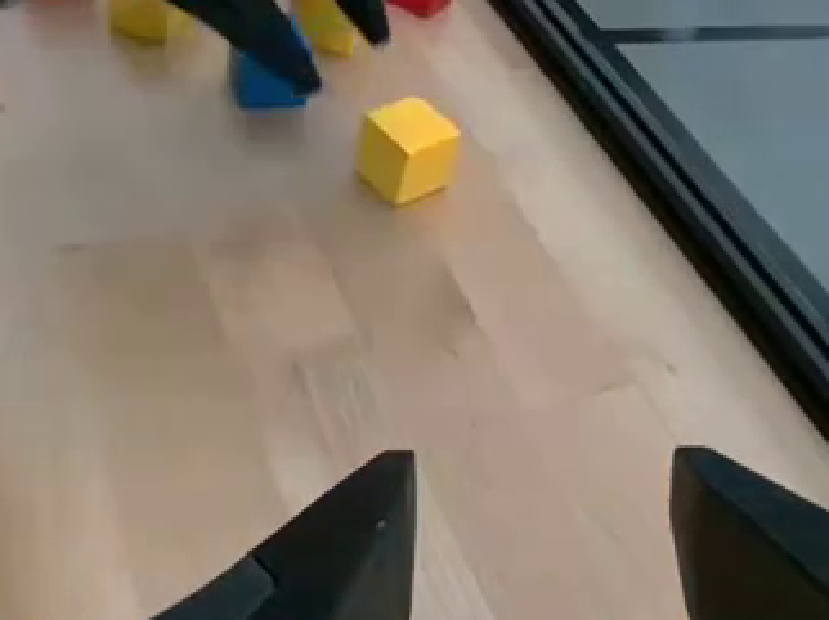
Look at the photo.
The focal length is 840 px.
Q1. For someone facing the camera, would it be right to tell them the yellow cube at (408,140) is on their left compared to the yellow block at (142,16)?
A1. Yes.

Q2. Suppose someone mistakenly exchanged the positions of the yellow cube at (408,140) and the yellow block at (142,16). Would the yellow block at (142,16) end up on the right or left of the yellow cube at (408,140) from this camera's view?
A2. Right.

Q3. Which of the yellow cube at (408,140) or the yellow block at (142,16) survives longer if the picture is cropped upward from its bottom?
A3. The yellow block.

